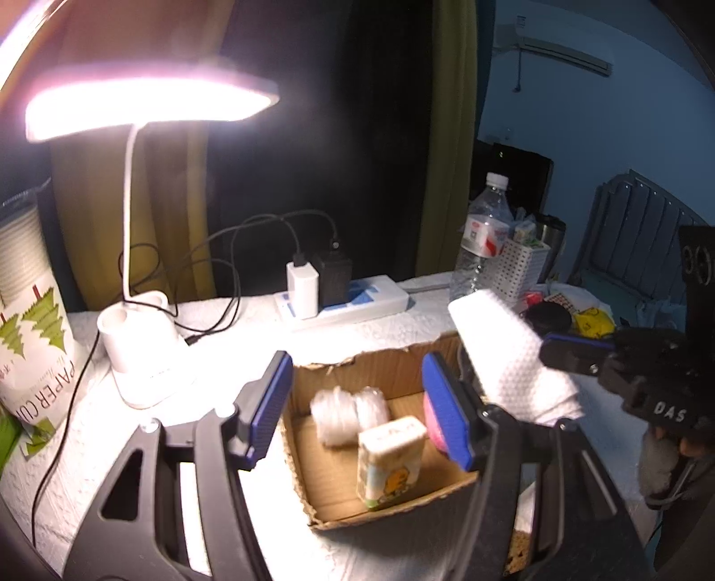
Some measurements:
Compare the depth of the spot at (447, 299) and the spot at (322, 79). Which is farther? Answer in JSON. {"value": "spot at (322, 79)"}
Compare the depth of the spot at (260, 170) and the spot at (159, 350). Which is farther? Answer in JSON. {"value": "spot at (260, 170)"}
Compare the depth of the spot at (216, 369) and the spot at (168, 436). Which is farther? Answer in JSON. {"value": "spot at (216, 369)"}
